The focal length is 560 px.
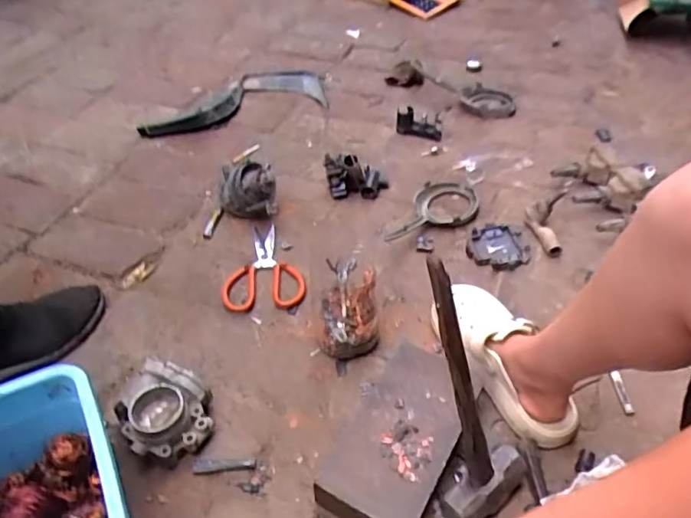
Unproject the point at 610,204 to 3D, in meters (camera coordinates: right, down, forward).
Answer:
(0.469, -0.096, 1.000)

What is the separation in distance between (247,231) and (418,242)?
29.6cm

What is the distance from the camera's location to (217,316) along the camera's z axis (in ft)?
2.817

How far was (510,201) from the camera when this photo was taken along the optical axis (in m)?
1.065

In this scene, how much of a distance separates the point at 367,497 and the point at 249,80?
0.991m

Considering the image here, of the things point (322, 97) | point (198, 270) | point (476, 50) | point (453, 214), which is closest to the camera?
point (198, 270)

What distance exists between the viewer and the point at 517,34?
1.545 metres

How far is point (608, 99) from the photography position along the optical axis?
4.383 ft

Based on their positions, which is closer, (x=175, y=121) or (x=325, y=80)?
(x=175, y=121)

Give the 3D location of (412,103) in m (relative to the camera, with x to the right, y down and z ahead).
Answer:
(0.149, -0.344, 1.250)

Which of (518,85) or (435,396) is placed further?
(518,85)

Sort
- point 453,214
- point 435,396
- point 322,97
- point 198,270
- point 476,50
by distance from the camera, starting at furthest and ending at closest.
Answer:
point 476,50 → point 322,97 → point 453,214 → point 198,270 → point 435,396

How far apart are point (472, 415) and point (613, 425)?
26.2cm

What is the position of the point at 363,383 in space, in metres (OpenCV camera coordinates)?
(0.025, 0.172, 0.778)

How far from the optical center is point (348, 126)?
3.924 ft

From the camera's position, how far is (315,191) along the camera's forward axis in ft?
3.436

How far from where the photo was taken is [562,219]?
1.021m

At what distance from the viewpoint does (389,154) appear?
1136mm

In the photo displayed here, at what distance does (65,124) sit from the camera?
1.201 meters

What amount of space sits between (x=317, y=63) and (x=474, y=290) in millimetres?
848

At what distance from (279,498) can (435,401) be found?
21.9 cm

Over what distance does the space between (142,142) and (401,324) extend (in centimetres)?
66.4

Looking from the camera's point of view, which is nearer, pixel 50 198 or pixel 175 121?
pixel 50 198
